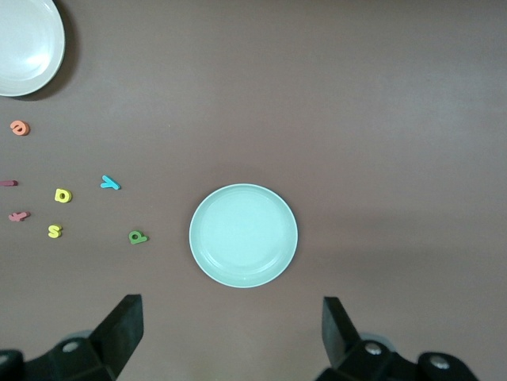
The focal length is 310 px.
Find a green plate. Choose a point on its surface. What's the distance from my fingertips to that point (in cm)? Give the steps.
Where the fingertips would meet: pixel (235, 303), depth: about 16.4 cm
Green plate: pixel (243, 236), depth: about 58.3 cm
Ahead = object depth - fingertip depth = 58.3 - 16.4 = 41.9 cm
Right of the fingertips: about -1.2 cm
Down from the fingertips: about 2.4 cm
Distance = sqrt(ahead^2 + right^2 + down^2) = sqrt(41.9^2 + (-1.2)^2 + 2.4^2) = 42.0 cm
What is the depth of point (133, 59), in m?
0.533
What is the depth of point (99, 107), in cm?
54.6
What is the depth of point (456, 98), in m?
0.550
